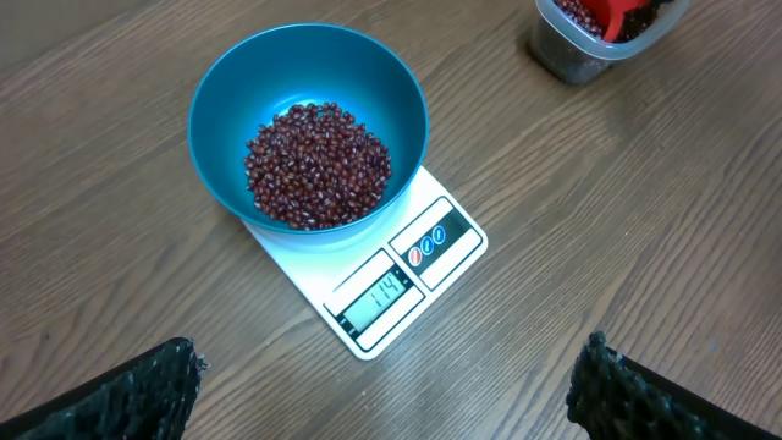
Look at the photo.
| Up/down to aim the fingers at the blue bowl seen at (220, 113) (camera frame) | up |
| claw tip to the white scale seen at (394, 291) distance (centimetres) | 23 |
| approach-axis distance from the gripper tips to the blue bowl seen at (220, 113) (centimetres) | 23 |
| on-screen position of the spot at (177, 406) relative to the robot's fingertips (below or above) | below |
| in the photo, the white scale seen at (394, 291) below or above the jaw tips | above |
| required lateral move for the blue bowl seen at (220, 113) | left |
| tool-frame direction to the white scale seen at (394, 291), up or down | down |
